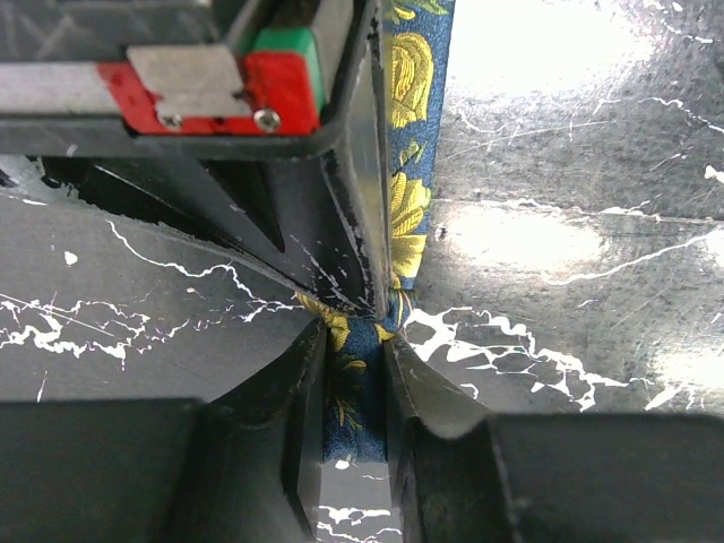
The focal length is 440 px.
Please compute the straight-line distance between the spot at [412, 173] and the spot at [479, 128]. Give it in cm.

approximately 2.5cm

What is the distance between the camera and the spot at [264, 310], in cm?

approximately 15.0cm

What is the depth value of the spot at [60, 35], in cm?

approximately 3.5cm

